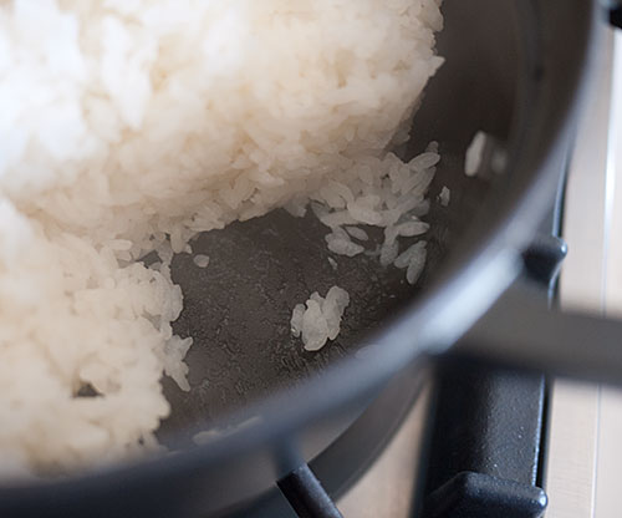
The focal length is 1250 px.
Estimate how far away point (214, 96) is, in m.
0.295
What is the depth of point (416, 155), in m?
0.305
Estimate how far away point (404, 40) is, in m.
0.298
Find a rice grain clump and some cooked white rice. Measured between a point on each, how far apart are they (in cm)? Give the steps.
Rice grain clump: pixel (380, 207), depth ≈ 30.6 cm
Cooked white rice: pixel (320, 318), depth ≈ 29.4 cm
Difference in the image plane ≈ 3.0 cm
Depth difference = 30.6 - 29.4 = 1.2 cm
Straight-line distance = sqrt(difference in the image plane^2 + depth difference^2) = sqrt(3.0^2 + 1.2^2) = 3.2 cm
